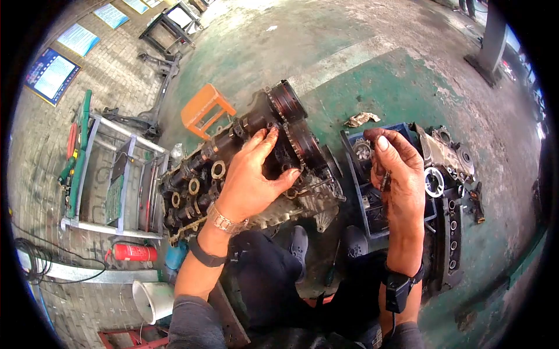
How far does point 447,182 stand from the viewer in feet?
1.76

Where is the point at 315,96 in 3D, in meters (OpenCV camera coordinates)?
(0.205, -0.477, 0.948)

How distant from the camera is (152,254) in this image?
96.9 centimetres

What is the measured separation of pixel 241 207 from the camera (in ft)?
0.76

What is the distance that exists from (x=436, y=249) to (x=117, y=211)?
1.60 m

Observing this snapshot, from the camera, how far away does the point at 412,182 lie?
155 mm

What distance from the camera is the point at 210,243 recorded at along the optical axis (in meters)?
0.24

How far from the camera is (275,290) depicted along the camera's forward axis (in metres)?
0.44

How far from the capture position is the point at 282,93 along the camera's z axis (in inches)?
11.13

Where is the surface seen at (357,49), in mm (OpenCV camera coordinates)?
(529, -886, 905)

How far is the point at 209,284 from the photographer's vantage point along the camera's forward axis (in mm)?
269

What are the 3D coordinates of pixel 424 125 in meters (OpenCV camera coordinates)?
(0.723, -0.265, 0.648)

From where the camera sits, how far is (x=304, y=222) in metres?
0.78

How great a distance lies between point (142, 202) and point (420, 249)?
1.59m

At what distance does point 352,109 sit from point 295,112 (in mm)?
701

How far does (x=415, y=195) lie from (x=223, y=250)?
10.76 inches
